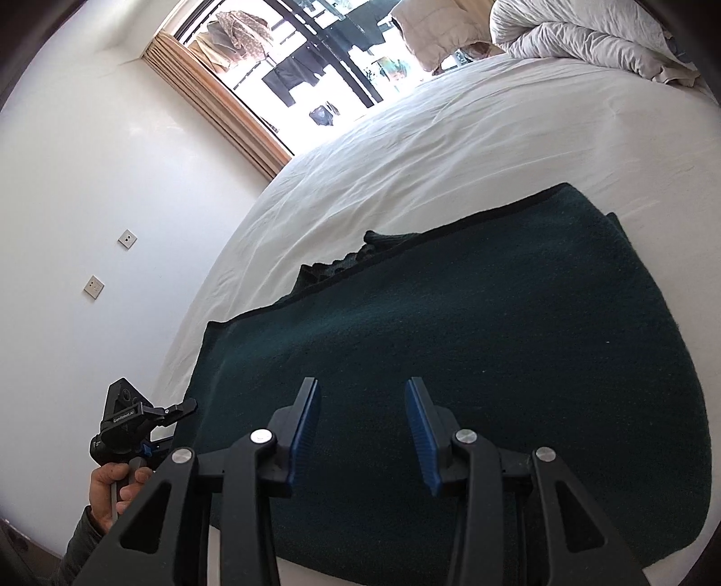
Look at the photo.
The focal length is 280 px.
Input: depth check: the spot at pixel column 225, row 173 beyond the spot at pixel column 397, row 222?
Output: Yes.
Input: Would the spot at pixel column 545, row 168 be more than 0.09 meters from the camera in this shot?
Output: Yes.
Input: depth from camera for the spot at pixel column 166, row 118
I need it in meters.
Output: 1.329 meters.
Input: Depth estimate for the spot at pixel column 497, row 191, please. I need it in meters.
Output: 0.238 meters.
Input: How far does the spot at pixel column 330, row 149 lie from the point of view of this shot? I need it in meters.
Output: 0.813 meters.
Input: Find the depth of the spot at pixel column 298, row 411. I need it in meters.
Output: 0.088 meters.
